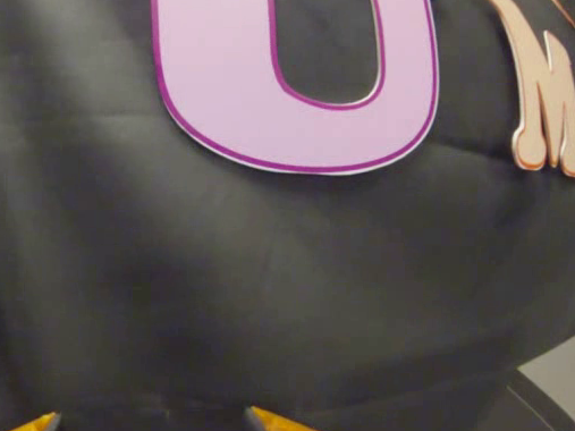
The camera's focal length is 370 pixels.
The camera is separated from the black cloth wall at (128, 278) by 0.276m.
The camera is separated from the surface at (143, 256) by 0.276m.
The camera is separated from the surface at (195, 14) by 0.236m.
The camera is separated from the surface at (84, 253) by 0.260m.
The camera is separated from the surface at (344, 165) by 0.302m.
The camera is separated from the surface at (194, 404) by 0.320m.
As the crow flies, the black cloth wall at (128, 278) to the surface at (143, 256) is 0.025m.
